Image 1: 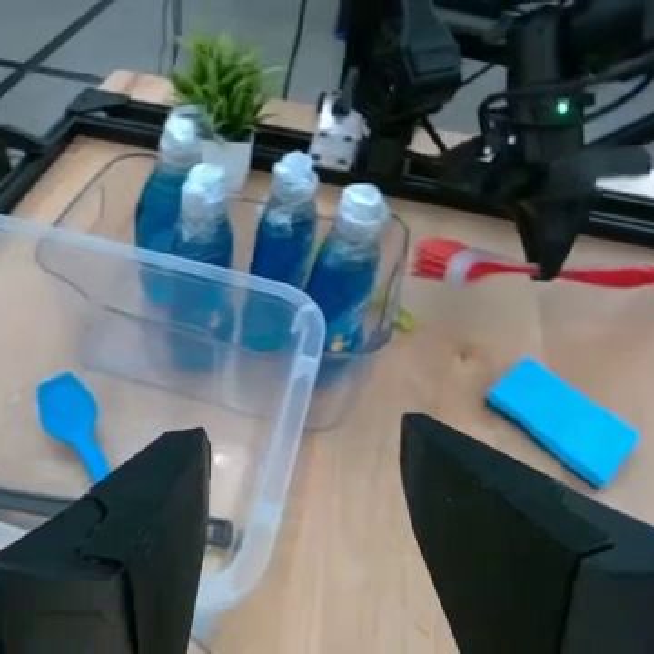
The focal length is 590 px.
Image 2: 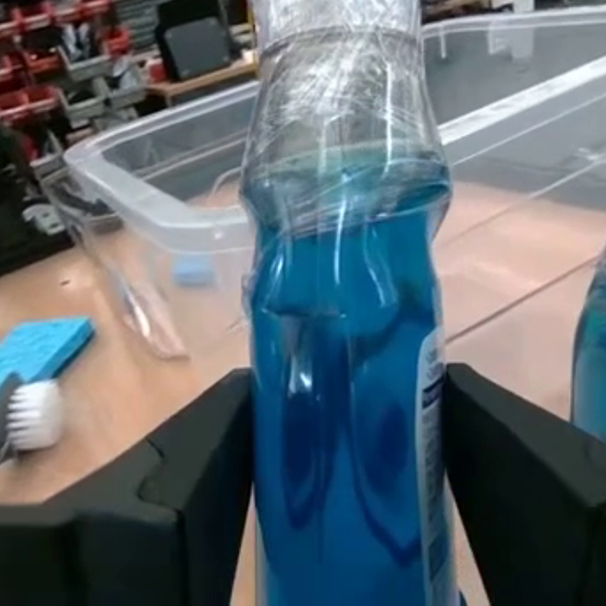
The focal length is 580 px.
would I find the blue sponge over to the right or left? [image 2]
Left.
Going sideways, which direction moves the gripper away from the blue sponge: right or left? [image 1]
Left.
